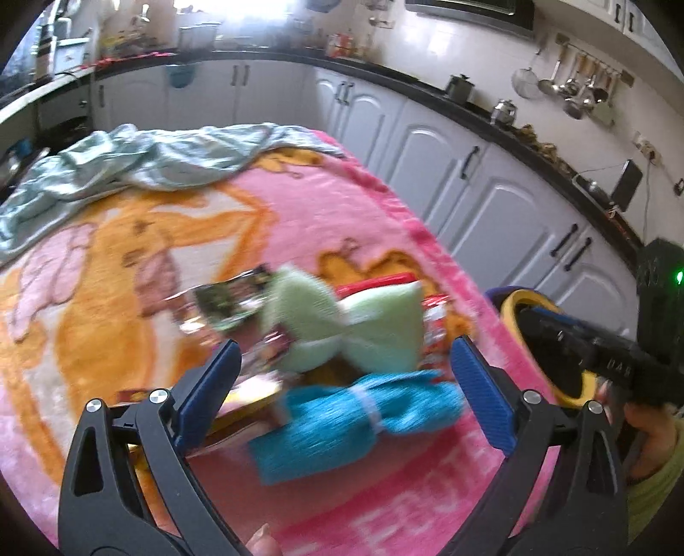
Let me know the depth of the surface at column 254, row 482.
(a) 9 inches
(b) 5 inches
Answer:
b
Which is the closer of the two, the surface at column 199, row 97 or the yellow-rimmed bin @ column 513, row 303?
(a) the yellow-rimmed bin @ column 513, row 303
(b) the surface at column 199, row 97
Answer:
a
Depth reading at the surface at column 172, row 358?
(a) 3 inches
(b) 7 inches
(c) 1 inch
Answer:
b
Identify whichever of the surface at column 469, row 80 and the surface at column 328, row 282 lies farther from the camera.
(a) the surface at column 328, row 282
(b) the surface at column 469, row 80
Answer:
b
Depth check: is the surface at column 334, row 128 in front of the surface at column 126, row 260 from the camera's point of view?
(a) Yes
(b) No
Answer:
b
